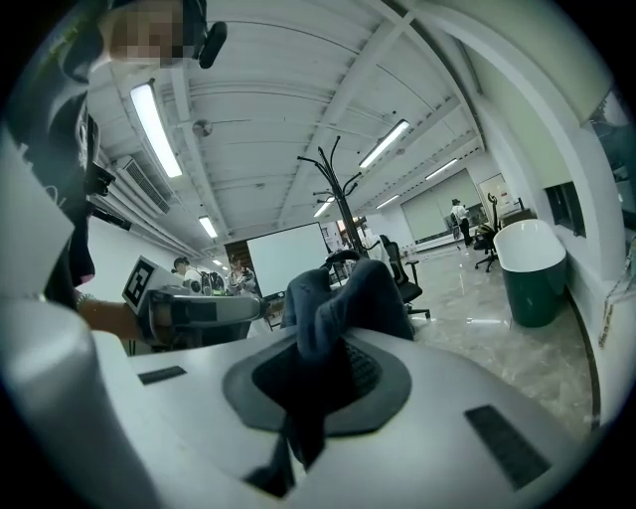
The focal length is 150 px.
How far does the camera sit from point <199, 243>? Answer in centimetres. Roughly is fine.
From the viewpoint of this photo, point <199, 243> is 396 cm away.
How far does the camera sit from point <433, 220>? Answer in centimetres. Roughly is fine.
From the viewpoint of this photo, point <433, 220> is 446 cm away.
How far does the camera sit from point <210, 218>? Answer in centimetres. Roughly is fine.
From the viewpoint of this photo, point <210, 218> is 319 cm away.
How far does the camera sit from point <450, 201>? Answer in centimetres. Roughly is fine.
From the viewpoint of this photo, point <450, 201> is 387 cm away.
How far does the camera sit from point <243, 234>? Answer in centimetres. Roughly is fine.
From the viewpoint of this photo, point <243, 234> is 451 cm away.
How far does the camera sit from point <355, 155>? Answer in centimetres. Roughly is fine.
From the viewpoint of this photo, point <355, 155> is 280 cm away.
